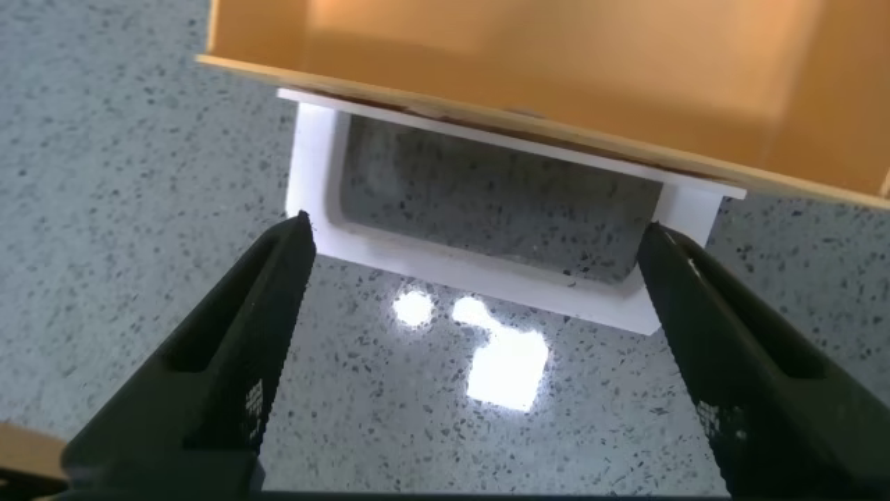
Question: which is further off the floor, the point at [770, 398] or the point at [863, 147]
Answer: the point at [770, 398]

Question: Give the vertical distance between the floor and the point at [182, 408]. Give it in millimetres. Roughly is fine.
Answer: 136 mm

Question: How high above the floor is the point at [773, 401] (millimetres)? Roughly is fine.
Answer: 120 mm

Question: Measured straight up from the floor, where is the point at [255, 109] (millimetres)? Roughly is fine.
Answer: 0 mm

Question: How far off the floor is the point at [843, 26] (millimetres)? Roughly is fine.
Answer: 20 mm

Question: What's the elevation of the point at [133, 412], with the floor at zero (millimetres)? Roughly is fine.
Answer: 138 mm

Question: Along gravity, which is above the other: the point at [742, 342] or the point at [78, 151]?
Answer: the point at [742, 342]

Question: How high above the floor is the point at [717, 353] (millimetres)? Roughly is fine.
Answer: 104 mm

